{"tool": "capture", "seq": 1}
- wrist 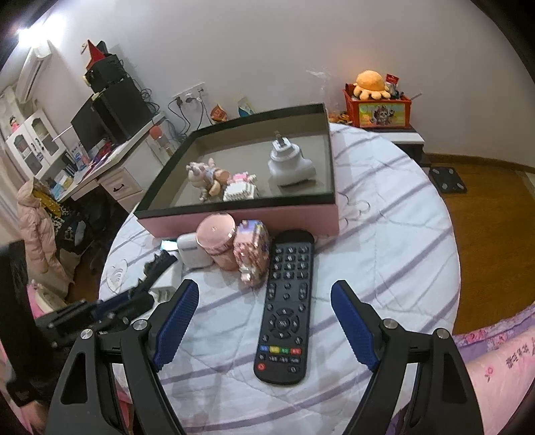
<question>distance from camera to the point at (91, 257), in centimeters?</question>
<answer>about 154.1 centimeters</answer>
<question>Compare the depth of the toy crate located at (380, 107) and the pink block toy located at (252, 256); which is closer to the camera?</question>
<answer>the pink block toy</answer>
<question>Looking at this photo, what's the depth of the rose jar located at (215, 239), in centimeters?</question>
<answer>about 19.9 centimeters</answer>
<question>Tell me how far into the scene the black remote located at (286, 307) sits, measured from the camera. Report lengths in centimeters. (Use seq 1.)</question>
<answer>about 17.1 centimeters</answer>
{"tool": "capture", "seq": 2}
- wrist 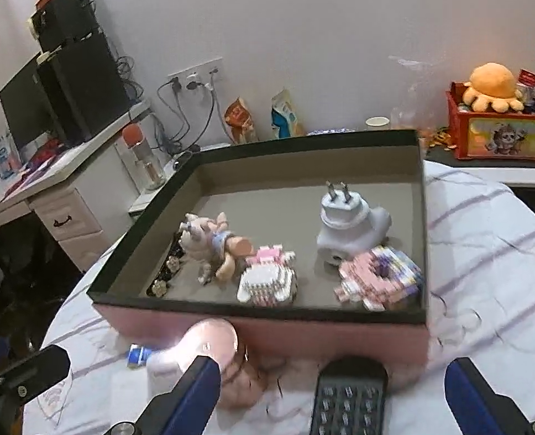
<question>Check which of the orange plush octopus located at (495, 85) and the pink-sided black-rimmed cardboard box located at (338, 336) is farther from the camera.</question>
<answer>the orange plush octopus</answer>
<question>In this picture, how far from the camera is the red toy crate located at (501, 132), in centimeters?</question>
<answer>about 81.8 centimeters</answer>
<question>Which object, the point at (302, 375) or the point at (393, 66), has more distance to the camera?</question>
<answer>the point at (393, 66)</answer>
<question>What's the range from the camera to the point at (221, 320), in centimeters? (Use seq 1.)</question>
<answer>about 19.3 centimeters</answer>
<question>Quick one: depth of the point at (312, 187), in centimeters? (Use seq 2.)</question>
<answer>about 39.1 centimeters</answer>
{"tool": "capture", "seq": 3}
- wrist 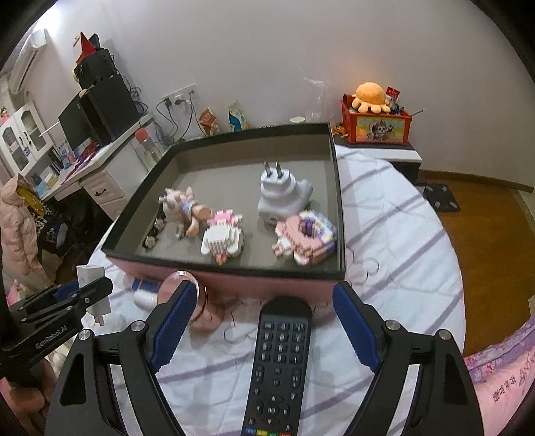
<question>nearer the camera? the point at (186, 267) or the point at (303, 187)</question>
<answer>the point at (186, 267)</answer>
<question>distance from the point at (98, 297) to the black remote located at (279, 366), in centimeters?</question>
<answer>about 17.1 centimeters</answer>
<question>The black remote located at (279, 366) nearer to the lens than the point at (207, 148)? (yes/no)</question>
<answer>yes</answer>
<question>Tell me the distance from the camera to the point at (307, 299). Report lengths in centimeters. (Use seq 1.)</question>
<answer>about 17.1 centimeters</answer>
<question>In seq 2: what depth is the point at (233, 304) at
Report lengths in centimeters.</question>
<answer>about 21.2 centimeters</answer>
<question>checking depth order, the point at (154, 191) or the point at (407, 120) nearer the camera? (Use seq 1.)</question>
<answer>the point at (154, 191)</answer>
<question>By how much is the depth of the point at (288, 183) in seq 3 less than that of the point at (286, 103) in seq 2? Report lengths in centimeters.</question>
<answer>96.5 centimeters</answer>
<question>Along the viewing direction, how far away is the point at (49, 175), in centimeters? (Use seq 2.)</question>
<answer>about 98.5 centimeters</answer>
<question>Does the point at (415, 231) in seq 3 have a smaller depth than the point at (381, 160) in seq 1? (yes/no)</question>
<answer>yes</answer>
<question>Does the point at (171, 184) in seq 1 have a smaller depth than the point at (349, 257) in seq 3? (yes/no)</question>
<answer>no</answer>
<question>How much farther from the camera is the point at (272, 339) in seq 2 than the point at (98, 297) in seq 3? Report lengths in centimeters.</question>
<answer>8.0 centimeters</answer>
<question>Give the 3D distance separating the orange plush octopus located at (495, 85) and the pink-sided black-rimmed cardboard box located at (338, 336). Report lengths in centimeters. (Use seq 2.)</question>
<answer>about 96.5 centimeters</answer>
